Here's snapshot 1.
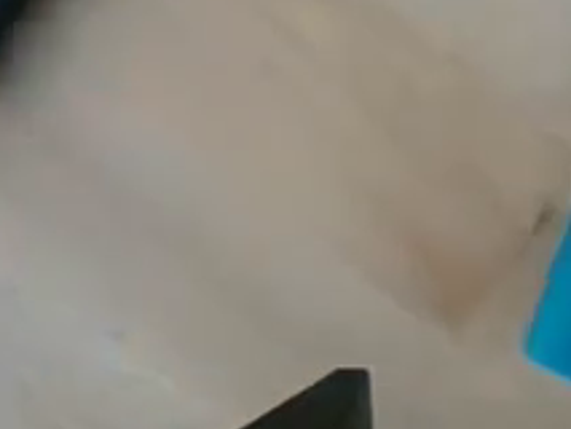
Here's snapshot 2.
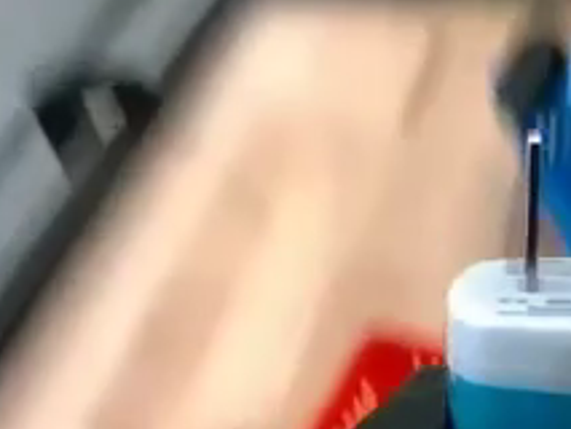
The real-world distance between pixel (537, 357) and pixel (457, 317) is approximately 10 mm.
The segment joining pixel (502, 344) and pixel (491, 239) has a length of 374 mm.
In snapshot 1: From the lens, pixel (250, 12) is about 201 mm away.
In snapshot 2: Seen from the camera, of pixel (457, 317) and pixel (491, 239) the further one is pixel (491, 239).
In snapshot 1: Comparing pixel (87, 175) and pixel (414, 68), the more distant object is pixel (87, 175).
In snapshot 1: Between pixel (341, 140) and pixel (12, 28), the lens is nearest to pixel (341, 140).
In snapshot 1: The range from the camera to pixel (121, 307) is 212 mm.
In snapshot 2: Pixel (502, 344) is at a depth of 79 mm.
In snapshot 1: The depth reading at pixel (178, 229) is 207 mm.
